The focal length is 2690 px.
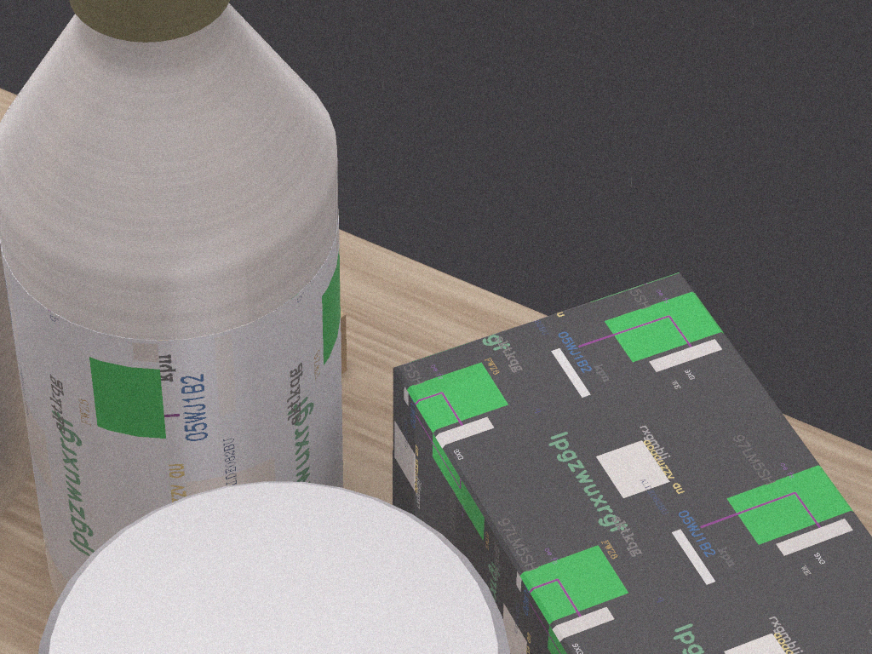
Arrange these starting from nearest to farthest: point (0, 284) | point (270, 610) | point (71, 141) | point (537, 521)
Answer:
point (270, 610) < point (71, 141) < point (537, 521) < point (0, 284)

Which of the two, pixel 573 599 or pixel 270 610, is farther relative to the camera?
pixel 573 599

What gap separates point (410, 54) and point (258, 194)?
1.185 m

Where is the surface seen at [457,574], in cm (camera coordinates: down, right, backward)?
(4.0, 0.3, -43.1)

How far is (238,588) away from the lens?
16.87 inches

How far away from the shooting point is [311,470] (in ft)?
1.837

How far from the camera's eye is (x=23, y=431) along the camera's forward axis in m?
0.612

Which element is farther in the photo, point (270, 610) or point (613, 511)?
point (613, 511)

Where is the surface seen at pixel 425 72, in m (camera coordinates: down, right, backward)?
(-0.157, -0.007, -1.663)

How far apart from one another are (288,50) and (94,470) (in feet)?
3.773

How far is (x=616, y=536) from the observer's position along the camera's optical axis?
1.756ft

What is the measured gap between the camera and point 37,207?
50.1cm

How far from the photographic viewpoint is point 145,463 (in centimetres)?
53.6

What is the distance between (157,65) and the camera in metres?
0.485

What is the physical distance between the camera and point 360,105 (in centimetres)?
164.2

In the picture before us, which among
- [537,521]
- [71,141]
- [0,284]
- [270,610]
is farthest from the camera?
[0,284]

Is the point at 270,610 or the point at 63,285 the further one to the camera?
the point at 63,285

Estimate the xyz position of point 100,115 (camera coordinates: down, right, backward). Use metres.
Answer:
(-0.039, -0.061, -0.490)

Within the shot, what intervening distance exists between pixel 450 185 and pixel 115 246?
1104 mm

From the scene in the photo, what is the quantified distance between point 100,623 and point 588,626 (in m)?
0.127

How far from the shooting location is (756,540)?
1.755 feet

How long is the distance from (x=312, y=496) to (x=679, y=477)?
0.125 m

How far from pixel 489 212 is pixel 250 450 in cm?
104.7
